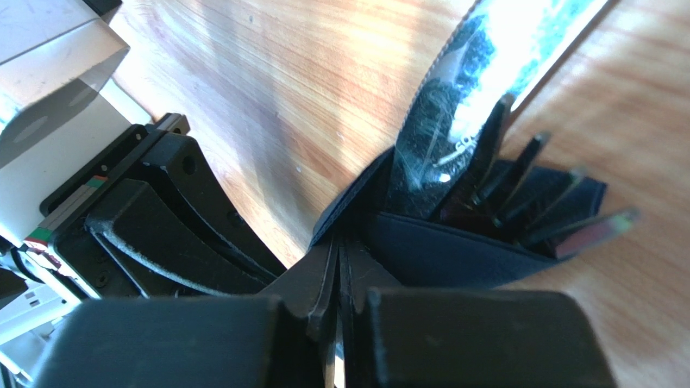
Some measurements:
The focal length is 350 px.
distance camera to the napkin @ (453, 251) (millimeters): 97
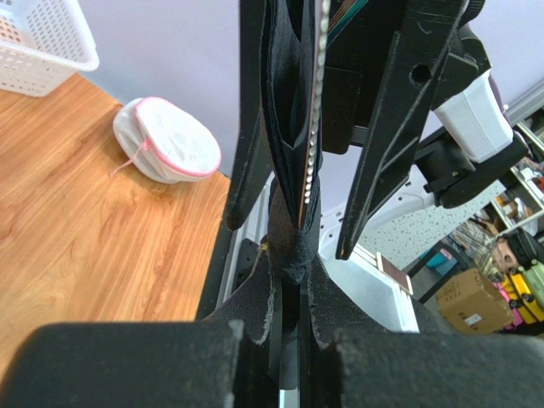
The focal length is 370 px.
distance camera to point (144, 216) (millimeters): 579
